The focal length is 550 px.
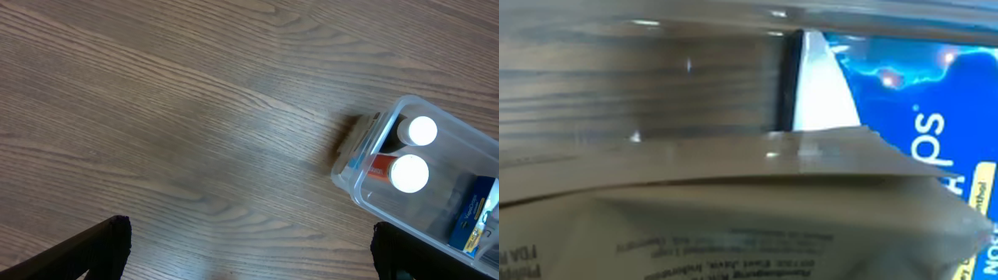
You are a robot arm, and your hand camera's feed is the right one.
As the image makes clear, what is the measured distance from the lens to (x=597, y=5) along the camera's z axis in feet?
0.615

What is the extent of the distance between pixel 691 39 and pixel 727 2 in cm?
1.7

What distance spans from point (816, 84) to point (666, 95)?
5.7 centimetres

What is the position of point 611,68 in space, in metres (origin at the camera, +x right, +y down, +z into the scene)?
(-0.049, -0.025, 0.191)

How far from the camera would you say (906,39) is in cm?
16.4

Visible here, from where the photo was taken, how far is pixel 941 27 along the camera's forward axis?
0.195m

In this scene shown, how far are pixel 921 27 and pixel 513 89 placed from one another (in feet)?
0.465

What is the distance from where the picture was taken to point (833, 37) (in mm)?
162

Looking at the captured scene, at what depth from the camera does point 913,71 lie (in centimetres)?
16.4

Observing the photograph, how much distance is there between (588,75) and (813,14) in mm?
79

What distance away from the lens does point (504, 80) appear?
0.190m

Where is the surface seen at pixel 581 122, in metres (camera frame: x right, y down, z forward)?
(-0.061, -0.007, 0.193)

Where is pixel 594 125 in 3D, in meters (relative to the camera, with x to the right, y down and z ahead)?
(-0.056, -0.005, 0.194)

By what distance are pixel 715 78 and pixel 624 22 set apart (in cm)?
3.7

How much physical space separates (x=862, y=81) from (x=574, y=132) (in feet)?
0.329

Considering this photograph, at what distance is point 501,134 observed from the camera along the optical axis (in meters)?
0.193

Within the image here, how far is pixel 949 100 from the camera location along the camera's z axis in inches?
6.53

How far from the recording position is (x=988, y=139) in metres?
0.168
